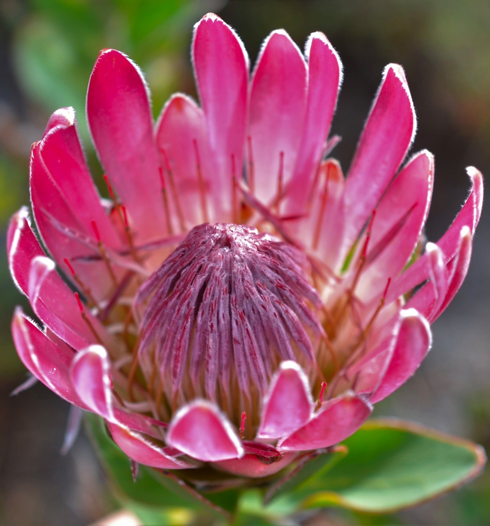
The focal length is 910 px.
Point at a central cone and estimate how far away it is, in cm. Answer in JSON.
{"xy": [225, 316], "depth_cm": 18.0}
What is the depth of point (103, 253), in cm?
19.2
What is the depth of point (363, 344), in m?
0.192
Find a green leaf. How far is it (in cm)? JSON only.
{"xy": [146, 479], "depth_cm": 20.9}
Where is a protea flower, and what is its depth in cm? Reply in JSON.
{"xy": [232, 257], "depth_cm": 18.1}
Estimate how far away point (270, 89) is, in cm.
19.7
